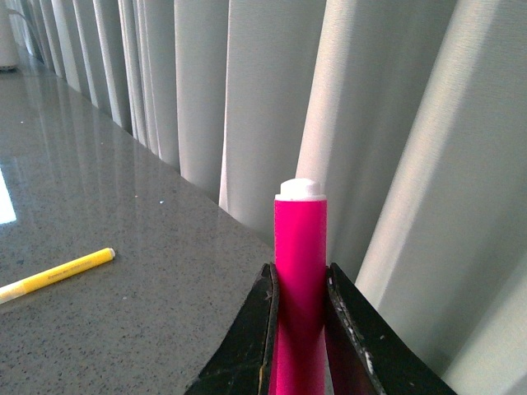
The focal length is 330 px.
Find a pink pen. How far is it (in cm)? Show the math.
Pixel: (300, 205)
Edge pixels: (279, 286), (325, 287)
Size in pixels = √((325 − 279)² + (287 − 286)²) = 46 px
True size ≈ 1.2 cm
Depth = focal length × true size ÷ size in pixels = 330 × 1.2 ÷ 46 = 8.6 cm
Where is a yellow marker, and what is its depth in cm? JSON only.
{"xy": [30, 284], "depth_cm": 35.6}
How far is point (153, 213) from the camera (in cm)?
51.7
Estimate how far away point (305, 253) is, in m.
0.09
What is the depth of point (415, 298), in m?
0.35
